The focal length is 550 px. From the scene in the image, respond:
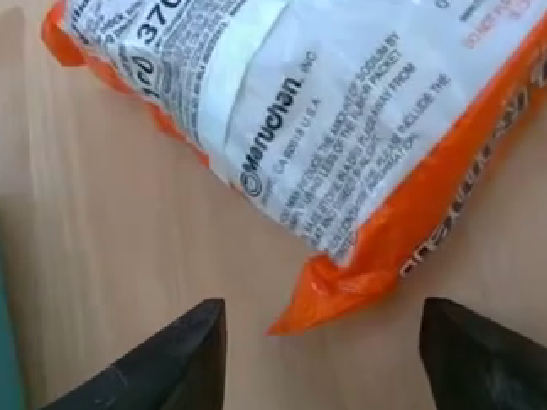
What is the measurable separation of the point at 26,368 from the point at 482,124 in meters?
0.129

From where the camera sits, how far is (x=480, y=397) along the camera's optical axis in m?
0.083

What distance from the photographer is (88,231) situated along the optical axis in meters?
0.146

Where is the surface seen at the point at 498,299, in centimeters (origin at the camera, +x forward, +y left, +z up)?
(9.9, -4.1, -1.7)

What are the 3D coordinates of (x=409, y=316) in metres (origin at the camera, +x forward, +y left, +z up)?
(0.105, -0.026, -0.022)

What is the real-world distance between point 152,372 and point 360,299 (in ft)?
0.117

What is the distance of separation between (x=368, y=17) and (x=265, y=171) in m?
0.030

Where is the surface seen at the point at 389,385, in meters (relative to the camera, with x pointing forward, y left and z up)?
(0.103, -0.022, -0.035)

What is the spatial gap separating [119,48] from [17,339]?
3.44 inches

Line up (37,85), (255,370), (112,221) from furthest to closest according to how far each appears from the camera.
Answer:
(37,85), (112,221), (255,370)

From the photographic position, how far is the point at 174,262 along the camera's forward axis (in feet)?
0.432

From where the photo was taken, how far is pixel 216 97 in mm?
98

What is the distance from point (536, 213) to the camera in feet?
0.326

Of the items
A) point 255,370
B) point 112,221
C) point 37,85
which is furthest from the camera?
point 37,85

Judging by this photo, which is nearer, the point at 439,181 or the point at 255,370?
the point at 439,181

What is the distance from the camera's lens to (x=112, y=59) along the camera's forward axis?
115mm

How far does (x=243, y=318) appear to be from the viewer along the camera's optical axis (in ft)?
0.394

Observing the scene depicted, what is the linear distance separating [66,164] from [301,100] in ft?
0.298

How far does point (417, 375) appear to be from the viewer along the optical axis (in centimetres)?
10.2

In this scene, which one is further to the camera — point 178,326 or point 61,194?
point 61,194

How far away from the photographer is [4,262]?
0.157m

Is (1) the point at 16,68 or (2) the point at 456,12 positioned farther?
(1) the point at 16,68
